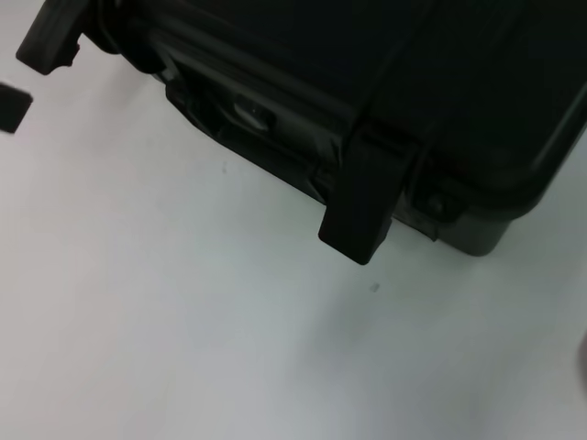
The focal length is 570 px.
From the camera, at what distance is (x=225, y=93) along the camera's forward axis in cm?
28.3

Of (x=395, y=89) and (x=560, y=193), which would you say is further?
(x=560, y=193)

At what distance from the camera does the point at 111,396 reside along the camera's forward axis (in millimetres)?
320

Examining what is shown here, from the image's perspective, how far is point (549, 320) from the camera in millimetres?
284

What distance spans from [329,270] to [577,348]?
0.13 m

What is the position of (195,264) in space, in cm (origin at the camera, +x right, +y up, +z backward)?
(-4.8, -2.9, -33.4)

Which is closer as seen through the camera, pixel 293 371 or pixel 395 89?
pixel 395 89

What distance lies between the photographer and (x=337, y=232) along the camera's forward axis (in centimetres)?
22.2

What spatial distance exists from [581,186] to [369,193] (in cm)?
15.1

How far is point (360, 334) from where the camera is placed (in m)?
0.30

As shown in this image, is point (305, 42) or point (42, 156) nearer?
point (305, 42)

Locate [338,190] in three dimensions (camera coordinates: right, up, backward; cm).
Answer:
(2.3, 0.9, -21.7)

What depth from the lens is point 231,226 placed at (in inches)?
13.21

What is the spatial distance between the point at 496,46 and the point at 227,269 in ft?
0.61

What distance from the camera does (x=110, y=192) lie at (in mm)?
364

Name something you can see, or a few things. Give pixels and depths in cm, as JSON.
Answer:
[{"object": "handle", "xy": [259, 155], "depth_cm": 32.7}]

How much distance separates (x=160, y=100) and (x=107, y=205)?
79 millimetres

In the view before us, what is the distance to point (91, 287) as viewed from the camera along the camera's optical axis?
0.34 metres
